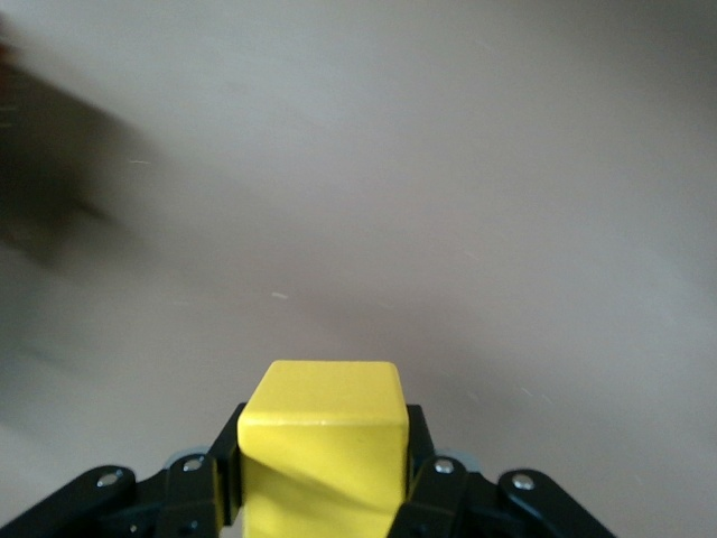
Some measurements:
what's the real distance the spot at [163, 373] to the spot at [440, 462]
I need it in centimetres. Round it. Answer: 41 cm
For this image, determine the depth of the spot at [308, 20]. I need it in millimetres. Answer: 385 mm
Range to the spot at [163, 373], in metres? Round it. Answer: 0.45 m
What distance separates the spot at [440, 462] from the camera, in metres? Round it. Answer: 0.12 m
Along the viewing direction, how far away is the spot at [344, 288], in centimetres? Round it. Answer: 42 cm
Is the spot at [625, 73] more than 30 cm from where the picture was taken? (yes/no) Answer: yes
